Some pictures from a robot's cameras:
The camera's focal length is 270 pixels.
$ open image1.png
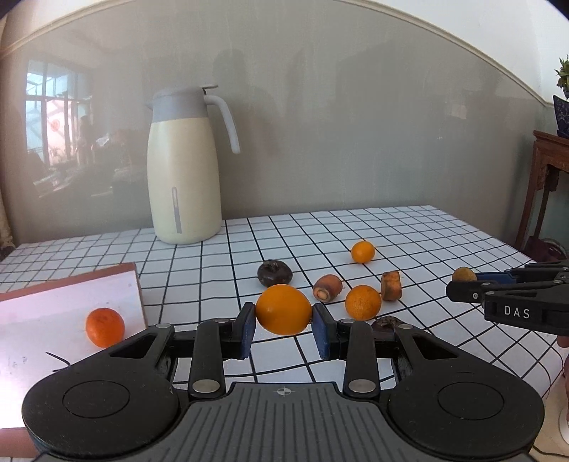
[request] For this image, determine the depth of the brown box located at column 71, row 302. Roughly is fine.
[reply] 0.25 m
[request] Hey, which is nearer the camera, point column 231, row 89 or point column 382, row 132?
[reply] Point column 231, row 89
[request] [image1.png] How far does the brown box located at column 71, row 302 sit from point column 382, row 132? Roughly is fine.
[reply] 0.71 m
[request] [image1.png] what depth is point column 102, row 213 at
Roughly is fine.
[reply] 0.50 m
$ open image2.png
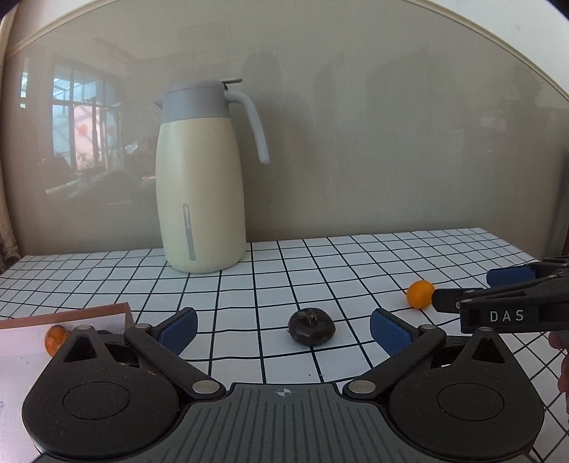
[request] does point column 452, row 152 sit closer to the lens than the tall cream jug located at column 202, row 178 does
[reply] No
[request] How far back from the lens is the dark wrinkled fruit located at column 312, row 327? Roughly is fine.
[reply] 0.23 m
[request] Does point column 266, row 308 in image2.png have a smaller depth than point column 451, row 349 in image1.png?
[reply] No
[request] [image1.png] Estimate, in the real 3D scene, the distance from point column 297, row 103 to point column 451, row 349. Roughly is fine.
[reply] 0.56 m
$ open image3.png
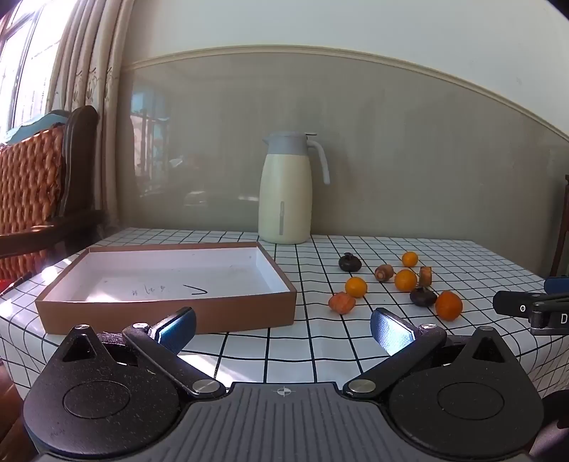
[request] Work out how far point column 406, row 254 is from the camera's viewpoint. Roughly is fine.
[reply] 0.52 m
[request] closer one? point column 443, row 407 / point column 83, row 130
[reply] Point column 443, row 407
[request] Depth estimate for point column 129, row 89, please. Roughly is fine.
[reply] 0.65 m
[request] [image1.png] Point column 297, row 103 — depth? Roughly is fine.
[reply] 0.52 m
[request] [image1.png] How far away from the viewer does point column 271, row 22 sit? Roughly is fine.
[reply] 0.43 m
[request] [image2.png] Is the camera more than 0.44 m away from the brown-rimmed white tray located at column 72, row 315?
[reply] No
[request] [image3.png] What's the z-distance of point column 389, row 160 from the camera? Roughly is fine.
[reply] 0.71 m
